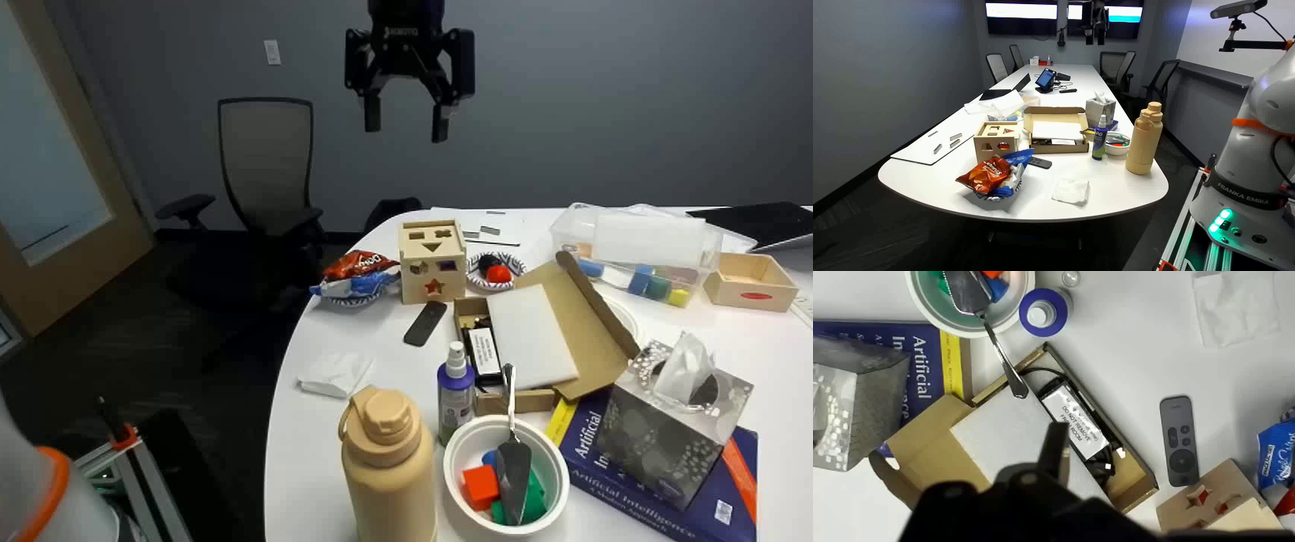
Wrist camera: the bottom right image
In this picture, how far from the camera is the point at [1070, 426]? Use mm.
576

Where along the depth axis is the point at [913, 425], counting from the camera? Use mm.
551

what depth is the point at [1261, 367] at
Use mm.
567

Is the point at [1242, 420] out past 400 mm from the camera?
yes

